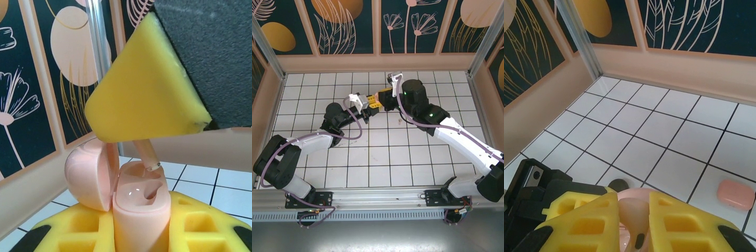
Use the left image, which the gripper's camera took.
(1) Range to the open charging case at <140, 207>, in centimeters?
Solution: 6.9 cm
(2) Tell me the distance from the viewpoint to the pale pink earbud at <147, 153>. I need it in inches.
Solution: 3.1 in
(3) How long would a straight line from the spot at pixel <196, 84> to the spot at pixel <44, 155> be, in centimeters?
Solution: 60.5 cm
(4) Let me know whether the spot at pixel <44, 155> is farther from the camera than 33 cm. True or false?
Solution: True
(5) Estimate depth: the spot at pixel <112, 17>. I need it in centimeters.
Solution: 71.4 cm
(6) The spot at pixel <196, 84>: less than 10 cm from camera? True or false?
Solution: True
